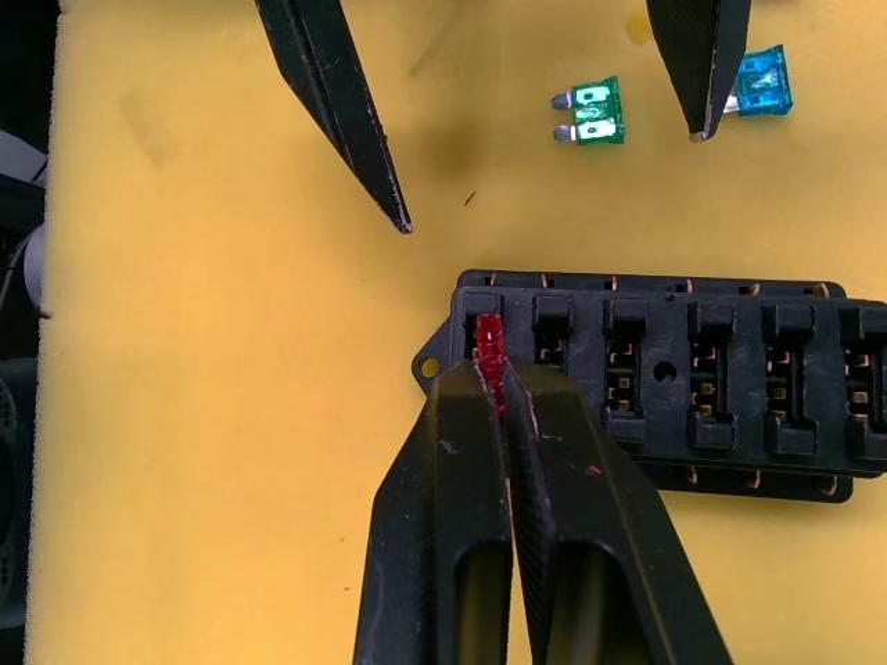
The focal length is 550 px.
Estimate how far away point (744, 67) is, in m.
0.144
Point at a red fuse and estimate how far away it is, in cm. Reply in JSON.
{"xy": [488, 363], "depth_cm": 10.2}
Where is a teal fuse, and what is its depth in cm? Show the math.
Position in the image: (762, 82)
Opposite edges: (758, 51), (758, 115)
Apparent size = 115 - 51 = 64 px
True size ~ 1.8 cm
Depth = focal length * true size / apparent size = 550 * 1.8 / 64 = 15.5 cm
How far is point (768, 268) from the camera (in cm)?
14.1
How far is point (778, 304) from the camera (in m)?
0.115
